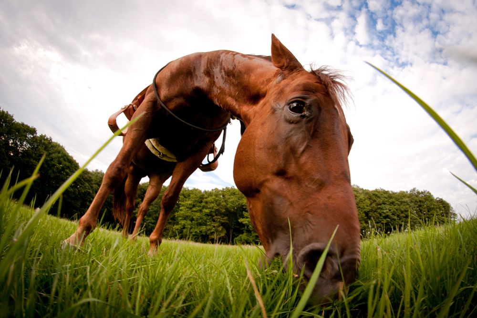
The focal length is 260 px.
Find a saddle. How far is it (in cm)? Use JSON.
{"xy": [154, 141], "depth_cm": 187.0}
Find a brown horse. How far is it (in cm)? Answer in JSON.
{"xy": [264, 156], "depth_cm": 101.5}
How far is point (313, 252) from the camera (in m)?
0.759
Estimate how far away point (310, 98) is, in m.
1.010
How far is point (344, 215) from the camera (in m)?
0.796
